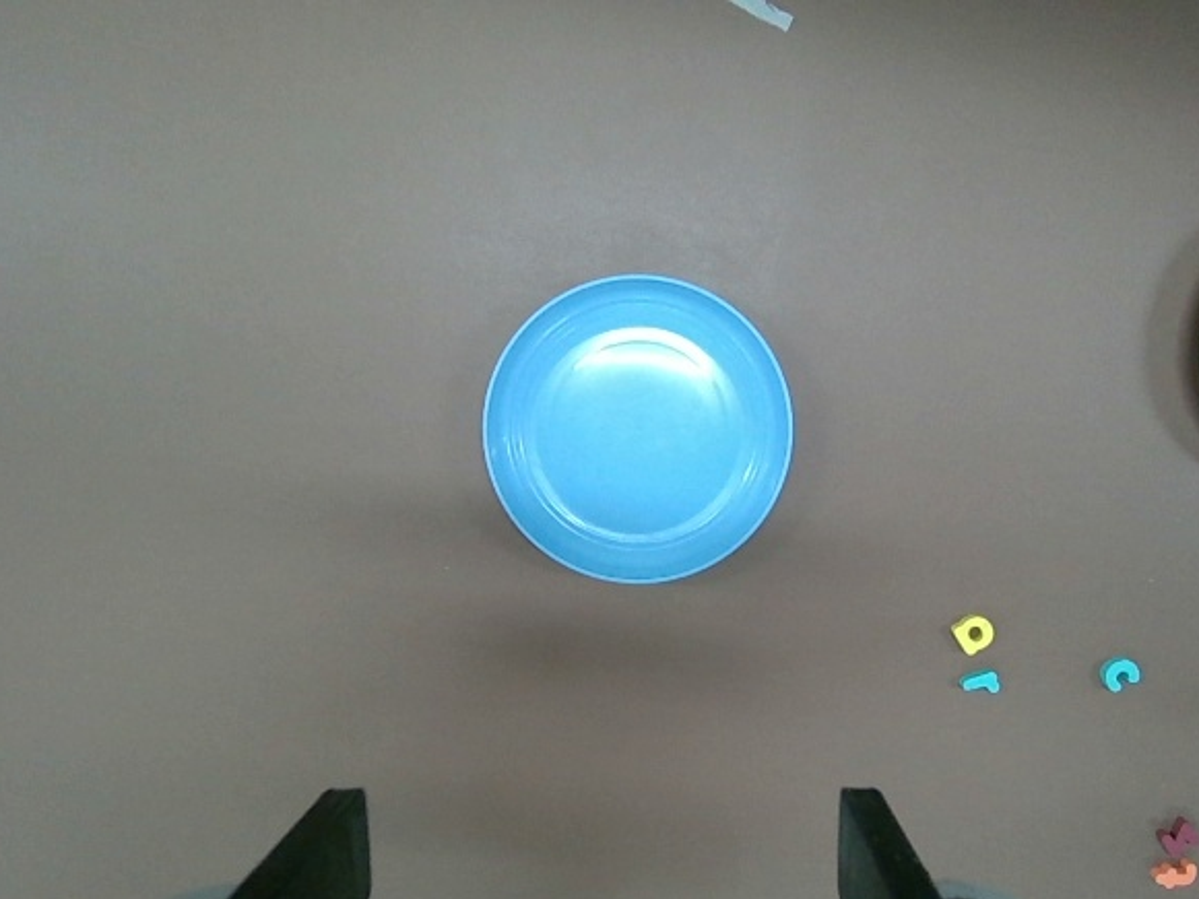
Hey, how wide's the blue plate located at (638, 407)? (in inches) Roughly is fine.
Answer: The blue plate located at (638, 407) measures 8 in across.
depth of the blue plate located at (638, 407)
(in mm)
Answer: Looking through the camera, the blue plate located at (638, 407) is about 527 mm away.
